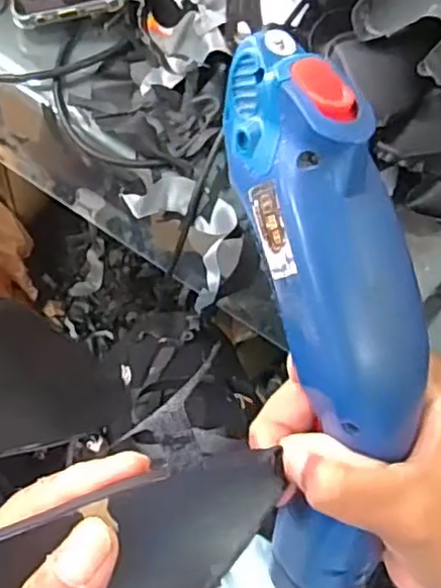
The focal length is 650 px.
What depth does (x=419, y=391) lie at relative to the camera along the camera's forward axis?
216mm

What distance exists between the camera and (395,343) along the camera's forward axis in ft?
0.70

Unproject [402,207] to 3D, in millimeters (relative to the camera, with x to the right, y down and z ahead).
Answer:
(117, -56, 442)

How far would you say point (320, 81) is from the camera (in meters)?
0.19

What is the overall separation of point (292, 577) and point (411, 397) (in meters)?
0.10

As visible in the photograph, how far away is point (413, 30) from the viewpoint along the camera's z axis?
1.307 ft

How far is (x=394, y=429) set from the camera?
215 mm

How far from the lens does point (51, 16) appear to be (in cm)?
43.1

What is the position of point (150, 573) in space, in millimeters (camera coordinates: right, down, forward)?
(-23, 91, 209)

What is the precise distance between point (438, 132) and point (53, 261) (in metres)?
0.76

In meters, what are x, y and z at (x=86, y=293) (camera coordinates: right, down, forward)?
(-0.226, 0.000, 1.068)

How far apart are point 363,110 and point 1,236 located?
90.5cm

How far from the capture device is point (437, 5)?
1.331 feet

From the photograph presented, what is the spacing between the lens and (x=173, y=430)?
191 mm

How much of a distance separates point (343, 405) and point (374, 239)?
52 millimetres

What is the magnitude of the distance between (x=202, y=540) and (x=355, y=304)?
0.09 m

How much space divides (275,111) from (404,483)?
0.396ft

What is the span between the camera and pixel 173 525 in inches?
8.40
